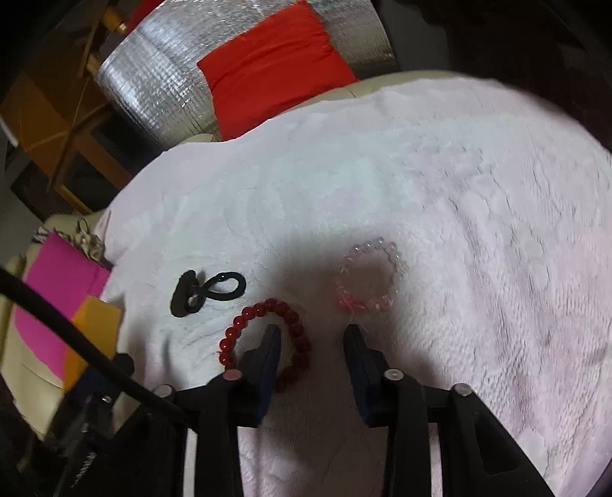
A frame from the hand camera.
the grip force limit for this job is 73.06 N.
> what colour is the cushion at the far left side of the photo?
it's bright pink.
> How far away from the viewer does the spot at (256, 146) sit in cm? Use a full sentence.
In camera coordinates, the spot at (256, 146) has a depth of 32.9cm.
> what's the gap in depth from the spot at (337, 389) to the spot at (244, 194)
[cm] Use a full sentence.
The depth of the spot at (244, 194) exceeds that of the spot at (337, 389) by 14.2cm.
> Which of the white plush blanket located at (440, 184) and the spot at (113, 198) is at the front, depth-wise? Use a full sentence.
The white plush blanket located at (440, 184) and the spot at (113, 198) differ in depth, and the closer of them is the white plush blanket located at (440, 184).
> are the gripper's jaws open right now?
yes, they're open
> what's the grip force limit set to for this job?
73.06 N
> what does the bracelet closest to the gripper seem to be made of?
it seems to be made of round, shiny beads.
